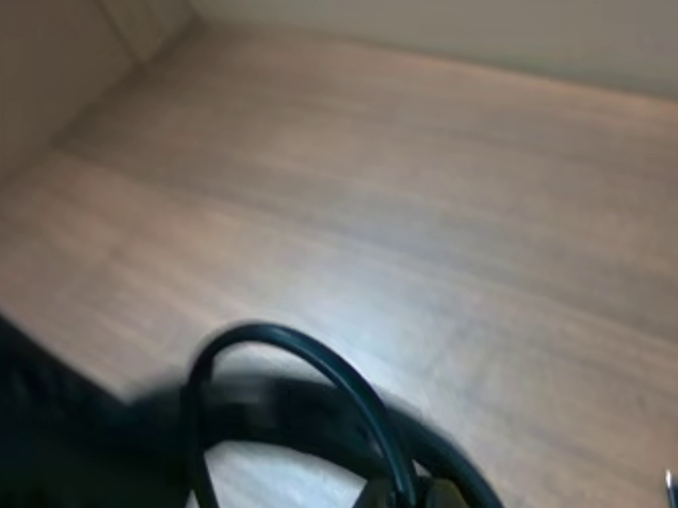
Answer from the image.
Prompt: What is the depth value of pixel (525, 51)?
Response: Maybe 63.7 centimeters.

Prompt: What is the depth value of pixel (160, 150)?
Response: Maybe 77.6 centimeters.

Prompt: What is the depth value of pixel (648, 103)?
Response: Maybe 56.3 centimeters.

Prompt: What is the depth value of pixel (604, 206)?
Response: Maybe 50.9 centimeters.

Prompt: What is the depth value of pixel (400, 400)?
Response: Maybe 46.4 centimeters.

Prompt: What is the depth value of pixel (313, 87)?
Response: Maybe 75.6 centimeters.

